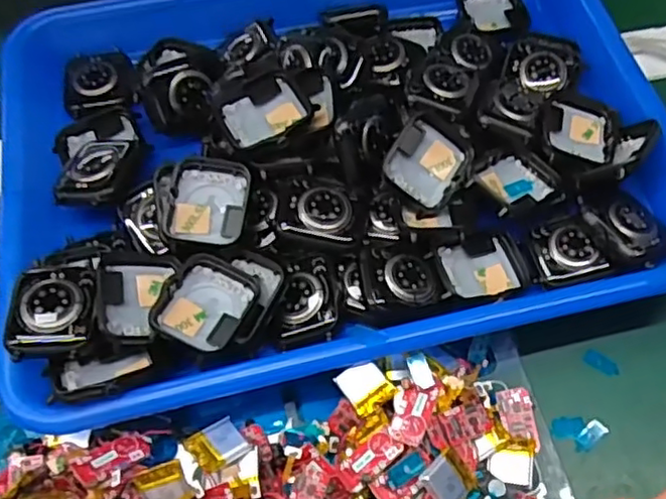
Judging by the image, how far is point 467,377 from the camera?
282 millimetres

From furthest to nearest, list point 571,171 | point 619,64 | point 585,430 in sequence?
point 619,64 > point 571,171 > point 585,430

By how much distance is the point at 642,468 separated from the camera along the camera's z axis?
0.270 m

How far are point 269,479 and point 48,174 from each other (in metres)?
0.193

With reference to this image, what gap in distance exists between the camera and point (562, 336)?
0.308 m

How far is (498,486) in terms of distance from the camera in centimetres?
25.0

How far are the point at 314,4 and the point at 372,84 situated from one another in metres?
0.104

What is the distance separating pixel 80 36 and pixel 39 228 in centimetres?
12.6

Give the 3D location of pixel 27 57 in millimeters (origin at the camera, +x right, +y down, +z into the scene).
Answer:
(-160, -100, 362)

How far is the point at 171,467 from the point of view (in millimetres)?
258

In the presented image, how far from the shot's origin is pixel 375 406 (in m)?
0.265

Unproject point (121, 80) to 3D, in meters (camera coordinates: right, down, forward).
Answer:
(-0.117, -0.094, 0.379)

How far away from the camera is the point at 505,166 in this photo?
0.324 m

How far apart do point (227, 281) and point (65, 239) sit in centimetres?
9.5

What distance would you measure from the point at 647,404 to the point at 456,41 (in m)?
0.213

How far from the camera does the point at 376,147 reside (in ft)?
1.037

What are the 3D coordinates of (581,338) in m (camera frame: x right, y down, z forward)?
(0.121, 0.043, 0.306)

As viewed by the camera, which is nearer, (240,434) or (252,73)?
(240,434)

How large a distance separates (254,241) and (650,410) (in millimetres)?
197

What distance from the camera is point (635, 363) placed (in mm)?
295

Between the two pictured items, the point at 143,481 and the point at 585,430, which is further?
the point at 585,430

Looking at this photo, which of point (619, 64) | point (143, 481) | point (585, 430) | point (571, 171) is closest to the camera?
point (143, 481)

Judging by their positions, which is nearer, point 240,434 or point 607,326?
point 240,434
